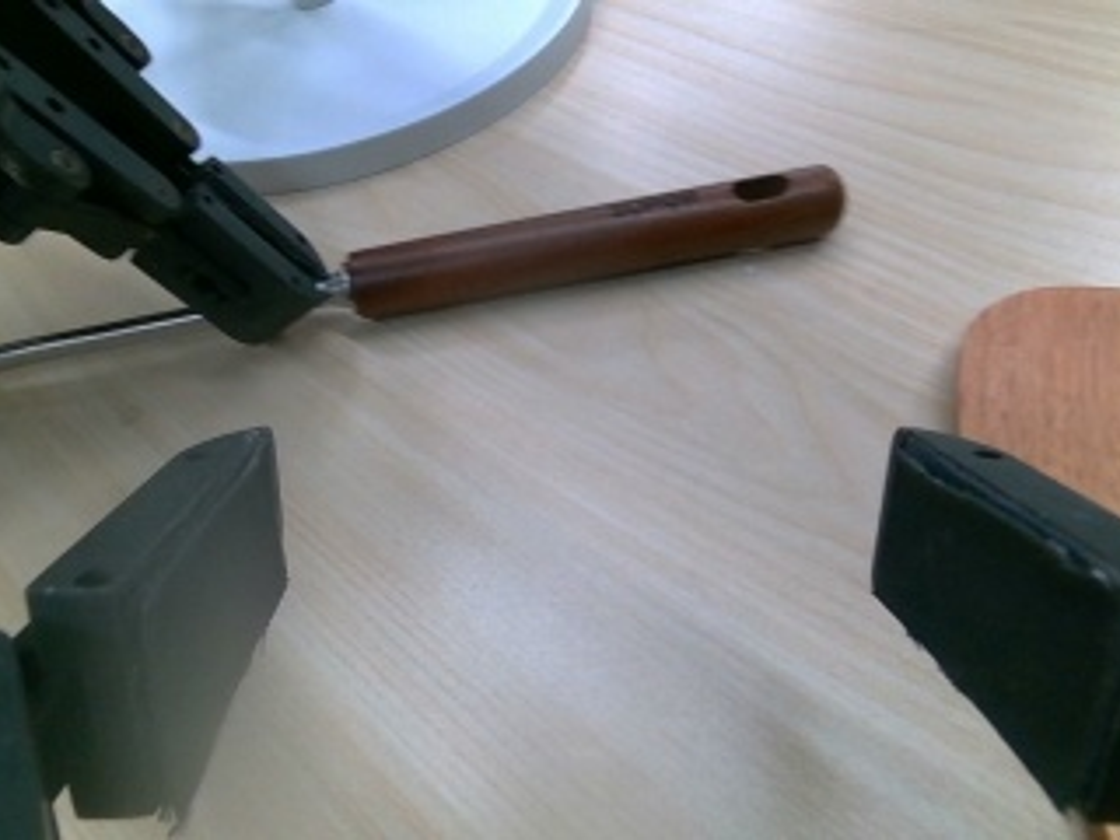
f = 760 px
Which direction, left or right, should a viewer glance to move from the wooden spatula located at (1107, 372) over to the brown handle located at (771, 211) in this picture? left
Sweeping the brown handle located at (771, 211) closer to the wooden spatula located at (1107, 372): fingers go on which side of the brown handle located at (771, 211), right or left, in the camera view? left
